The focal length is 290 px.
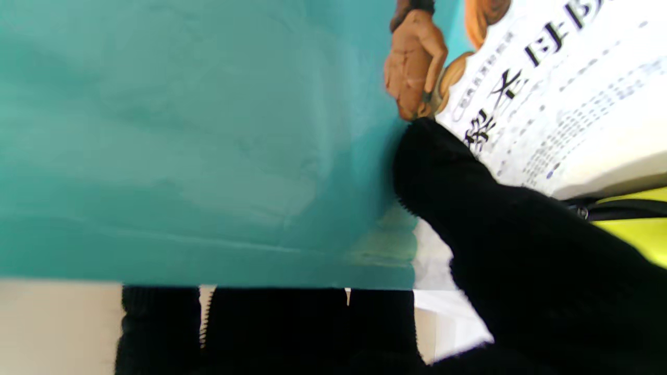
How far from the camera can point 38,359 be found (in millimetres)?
345

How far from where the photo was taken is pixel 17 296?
0.355 meters

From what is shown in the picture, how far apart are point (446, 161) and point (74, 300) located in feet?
1.617

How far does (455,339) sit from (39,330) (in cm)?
63.2

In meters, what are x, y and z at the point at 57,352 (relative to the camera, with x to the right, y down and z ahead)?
(-0.334, 0.210, 0.353)

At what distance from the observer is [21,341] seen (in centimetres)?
34.5

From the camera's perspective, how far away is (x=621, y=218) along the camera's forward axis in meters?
0.220

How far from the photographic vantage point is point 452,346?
1.679 feet

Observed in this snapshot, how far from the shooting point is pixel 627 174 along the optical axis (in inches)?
8.36

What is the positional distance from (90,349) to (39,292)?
3.93 inches

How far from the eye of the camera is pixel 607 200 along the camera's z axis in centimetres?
23.0

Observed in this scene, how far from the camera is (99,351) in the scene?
14.37 inches

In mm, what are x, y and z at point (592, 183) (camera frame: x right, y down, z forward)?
(220, -3, 227)

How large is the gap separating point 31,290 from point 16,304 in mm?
22
